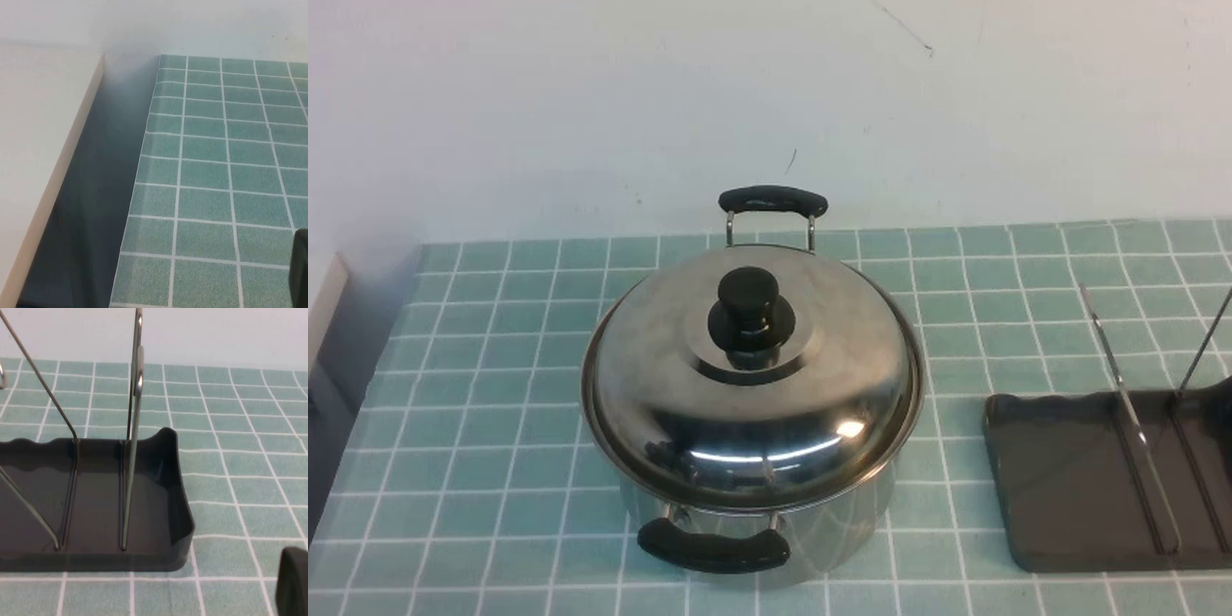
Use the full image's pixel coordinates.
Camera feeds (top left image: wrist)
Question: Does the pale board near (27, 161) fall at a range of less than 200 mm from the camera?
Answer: No.

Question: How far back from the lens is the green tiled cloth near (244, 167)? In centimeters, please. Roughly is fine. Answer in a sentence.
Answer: The green tiled cloth near (244, 167) is at a depth of 39 cm.

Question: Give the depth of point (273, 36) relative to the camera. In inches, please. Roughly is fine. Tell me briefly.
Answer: Point (273, 36) sits 22 in from the camera.

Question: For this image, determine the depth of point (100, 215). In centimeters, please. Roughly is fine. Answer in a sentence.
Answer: Seen from the camera, point (100, 215) lies at a depth of 84 cm.

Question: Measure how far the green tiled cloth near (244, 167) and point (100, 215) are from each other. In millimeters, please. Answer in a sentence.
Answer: The segment joining the green tiled cloth near (244, 167) and point (100, 215) has a length of 501 mm.

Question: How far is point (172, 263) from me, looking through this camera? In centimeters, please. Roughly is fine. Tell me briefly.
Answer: Along the camera's viewing axis, point (172, 263) is 30 cm out.

